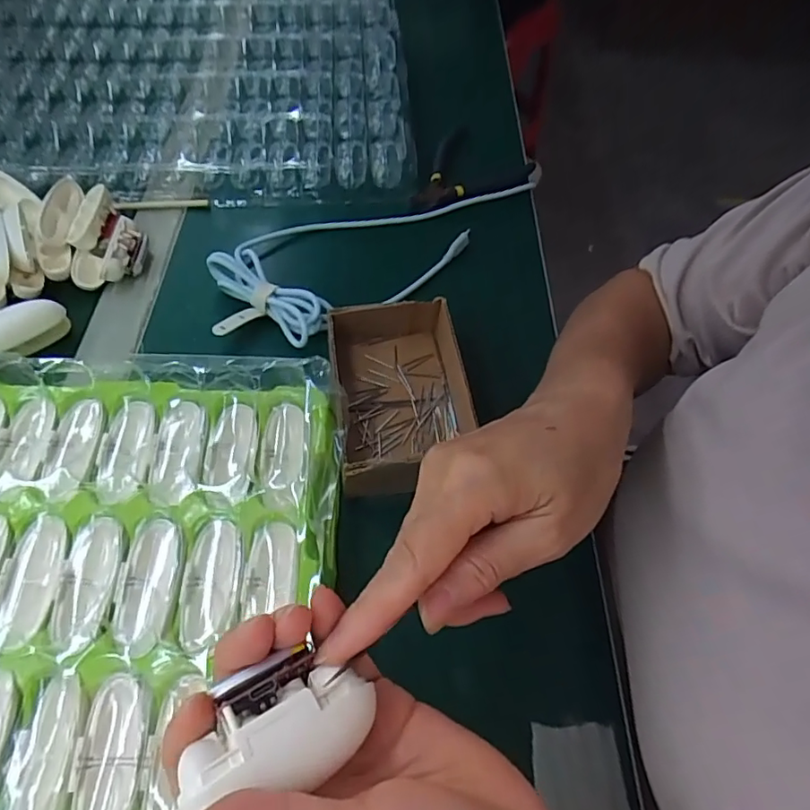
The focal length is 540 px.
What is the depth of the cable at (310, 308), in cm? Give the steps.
Endpoints: (206, 267), (540, 176)
Actual size ≈ 27.2 cm
Size in pixels = sqrt((540 - 206)^2 + (267 - 176)^2) = 346 px
Distance = focal length * actual size / size in pixels = 540 * 27.2 / 346 = 42.5 cm
